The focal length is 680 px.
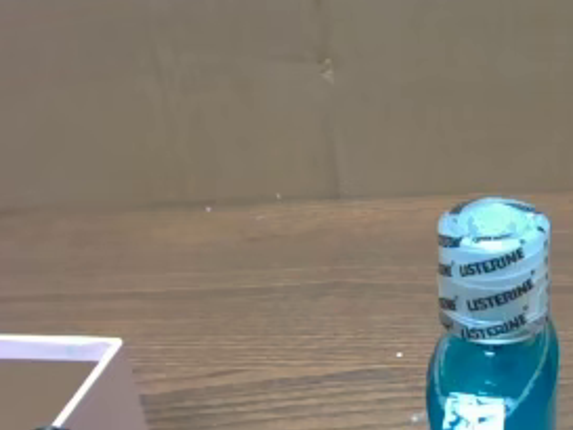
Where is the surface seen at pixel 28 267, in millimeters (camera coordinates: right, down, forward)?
(-209, 44, 604)

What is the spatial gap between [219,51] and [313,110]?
0.311ft

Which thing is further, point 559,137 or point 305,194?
point 305,194

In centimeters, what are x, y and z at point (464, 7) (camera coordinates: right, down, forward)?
(14.7, -17.0, 54.3)

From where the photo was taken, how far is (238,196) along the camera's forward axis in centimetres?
66.4

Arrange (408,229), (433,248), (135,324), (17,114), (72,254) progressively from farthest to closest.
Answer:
1. (17,114)
2. (72,254)
3. (408,229)
4. (433,248)
5. (135,324)

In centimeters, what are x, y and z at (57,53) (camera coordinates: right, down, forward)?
(-19.8, -14.3, 64.0)

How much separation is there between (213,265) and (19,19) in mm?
281

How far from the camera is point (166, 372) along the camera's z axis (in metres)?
0.44

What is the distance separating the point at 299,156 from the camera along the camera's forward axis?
2.074 feet

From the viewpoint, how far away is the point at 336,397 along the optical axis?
39.1 cm

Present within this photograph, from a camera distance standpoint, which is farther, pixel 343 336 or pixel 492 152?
pixel 492 152

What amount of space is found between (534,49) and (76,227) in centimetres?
44.0

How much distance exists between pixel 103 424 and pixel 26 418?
78 millimetres

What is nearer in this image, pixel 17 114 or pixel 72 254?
pixel 72 254

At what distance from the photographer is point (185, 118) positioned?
641mm

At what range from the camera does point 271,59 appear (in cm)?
59.9

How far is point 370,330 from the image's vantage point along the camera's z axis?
0.44m

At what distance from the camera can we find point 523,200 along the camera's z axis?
23.22 inches

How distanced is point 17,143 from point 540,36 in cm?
48.9

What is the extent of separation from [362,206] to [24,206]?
339 mm

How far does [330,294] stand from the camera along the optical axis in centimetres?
49.2

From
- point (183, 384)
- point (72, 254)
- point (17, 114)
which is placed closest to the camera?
point (183, 384)
